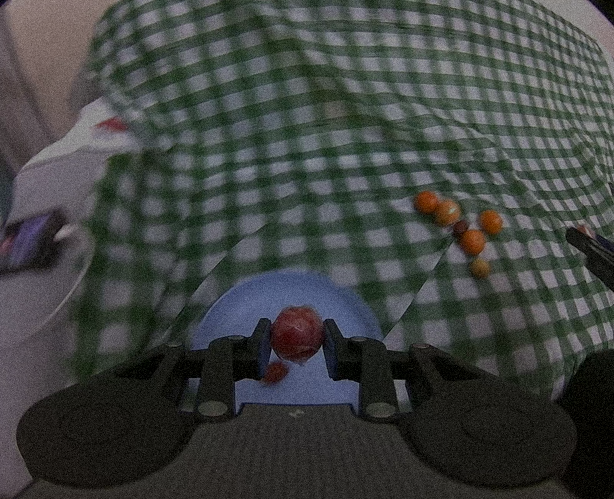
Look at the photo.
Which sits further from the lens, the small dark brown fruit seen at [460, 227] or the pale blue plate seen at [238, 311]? The small dark brown fruit.
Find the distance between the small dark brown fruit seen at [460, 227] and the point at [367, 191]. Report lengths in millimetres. 160 millimeters.
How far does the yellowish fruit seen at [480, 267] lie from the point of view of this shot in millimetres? 334 millimeters.
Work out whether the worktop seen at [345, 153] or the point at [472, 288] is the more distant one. The worktop seen at [345, 153].
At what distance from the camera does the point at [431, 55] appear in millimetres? 447 millimeters.
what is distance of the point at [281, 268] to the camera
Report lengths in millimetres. 369 millimeters.
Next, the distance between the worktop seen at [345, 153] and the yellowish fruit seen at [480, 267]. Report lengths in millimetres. 309 millimeters.
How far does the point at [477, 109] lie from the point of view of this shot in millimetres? 481 millimeters.
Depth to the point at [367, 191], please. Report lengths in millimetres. 445 millimeters.
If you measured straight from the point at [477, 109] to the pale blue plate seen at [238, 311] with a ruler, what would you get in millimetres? 629 millimeters.
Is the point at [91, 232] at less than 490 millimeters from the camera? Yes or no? Yes.
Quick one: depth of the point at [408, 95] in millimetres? 467 millimeters.
